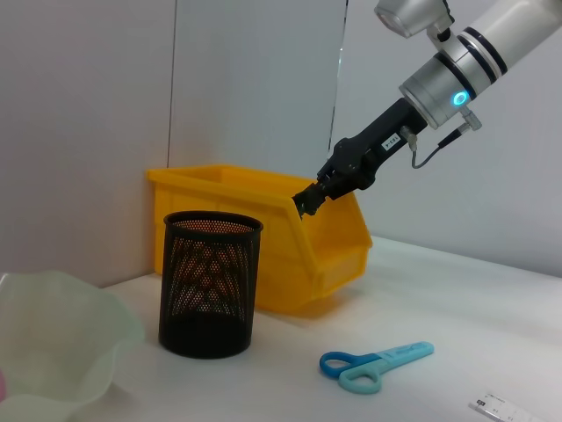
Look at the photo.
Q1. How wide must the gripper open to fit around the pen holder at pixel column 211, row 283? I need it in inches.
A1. 3.0 in.

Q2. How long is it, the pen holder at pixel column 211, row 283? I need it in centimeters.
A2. 13.0 cm.

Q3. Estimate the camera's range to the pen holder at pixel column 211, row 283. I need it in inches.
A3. 16.6 in.

